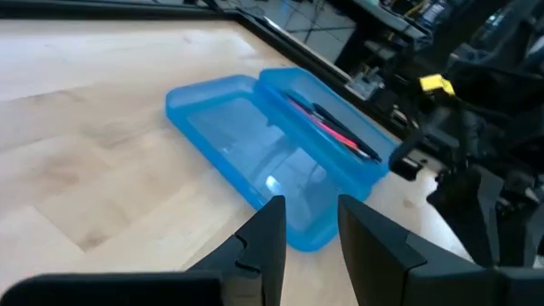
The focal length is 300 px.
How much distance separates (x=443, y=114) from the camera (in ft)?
0.897

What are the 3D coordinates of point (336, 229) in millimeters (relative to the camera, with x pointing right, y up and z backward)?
(64, -75, -293)

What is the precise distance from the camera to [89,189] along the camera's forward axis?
0.705ft

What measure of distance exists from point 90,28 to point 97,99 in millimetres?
146

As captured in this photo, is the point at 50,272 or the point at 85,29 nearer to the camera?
the point at 50,272

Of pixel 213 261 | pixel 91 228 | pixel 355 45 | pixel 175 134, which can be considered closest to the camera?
pixel 213 261

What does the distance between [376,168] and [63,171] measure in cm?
32.1

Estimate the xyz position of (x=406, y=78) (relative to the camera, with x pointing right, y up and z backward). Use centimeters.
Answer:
(26.2, 14.5, -57.5)

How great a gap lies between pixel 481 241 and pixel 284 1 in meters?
5.232

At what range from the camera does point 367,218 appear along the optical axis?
0.083 meters

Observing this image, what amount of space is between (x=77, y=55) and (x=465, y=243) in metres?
0.407

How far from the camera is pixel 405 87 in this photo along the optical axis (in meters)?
0.587

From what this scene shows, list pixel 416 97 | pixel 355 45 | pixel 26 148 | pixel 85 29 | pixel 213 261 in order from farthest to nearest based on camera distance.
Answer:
pixel 355 45 > pixel 416 97 > pixel 85 29 > pixel 26 148 > pixel 213 261

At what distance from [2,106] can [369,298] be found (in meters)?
0.288

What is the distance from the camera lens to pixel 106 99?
29.1cm

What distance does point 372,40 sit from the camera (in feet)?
3.157

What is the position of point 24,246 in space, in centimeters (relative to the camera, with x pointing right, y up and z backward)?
(-13.9, -5.3, -17.2)

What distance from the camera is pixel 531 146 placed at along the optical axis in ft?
0.748

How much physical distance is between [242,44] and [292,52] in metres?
0.123

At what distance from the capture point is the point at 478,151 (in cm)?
24.7

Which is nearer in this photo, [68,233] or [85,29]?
[68,233]

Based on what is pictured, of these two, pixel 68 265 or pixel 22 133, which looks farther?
pixel 22 133

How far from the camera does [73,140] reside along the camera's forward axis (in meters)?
0.240
